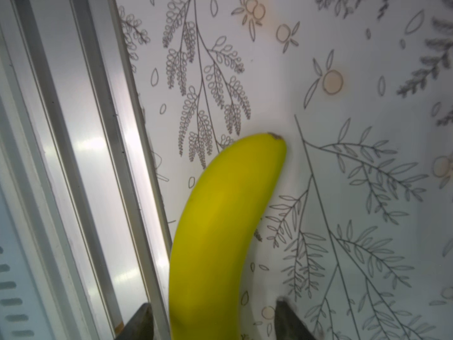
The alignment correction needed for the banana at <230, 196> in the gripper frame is 0.007 metres to the right and 0.047 metres up.
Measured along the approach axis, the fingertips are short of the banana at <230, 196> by 0.015 metres.
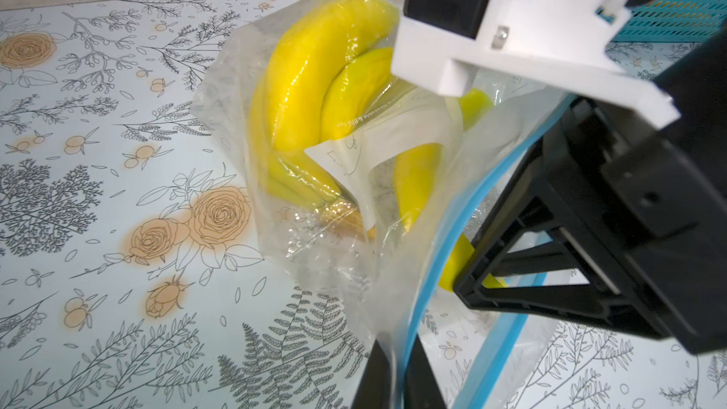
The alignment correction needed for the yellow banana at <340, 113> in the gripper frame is 0.033 metres to the left and 0.046 metres up.
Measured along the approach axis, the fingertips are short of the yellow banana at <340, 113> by 0.113 metres.
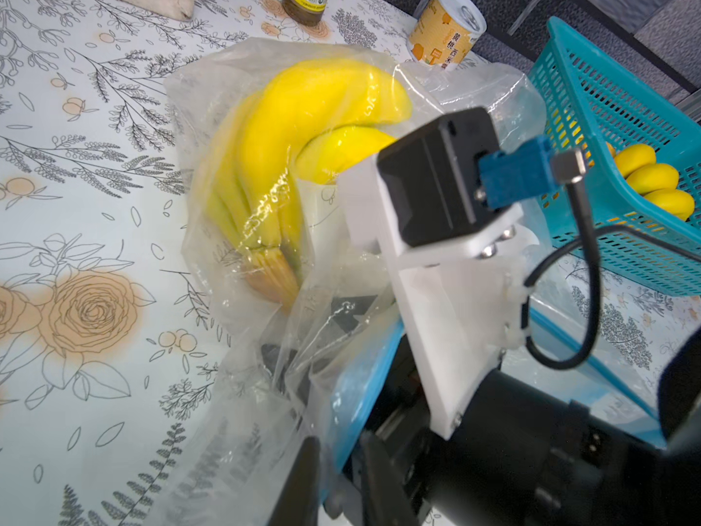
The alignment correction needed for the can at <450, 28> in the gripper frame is 0.131 metres to the right and 0.145 metres up.
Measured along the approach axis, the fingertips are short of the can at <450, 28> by 0.390 metres.
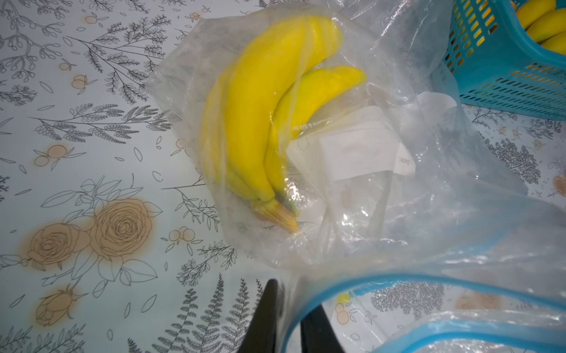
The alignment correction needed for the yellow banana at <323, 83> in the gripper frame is 0.031 metres to the right and 0.077 metres up.
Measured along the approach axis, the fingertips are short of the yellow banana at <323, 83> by 0.116 metres.
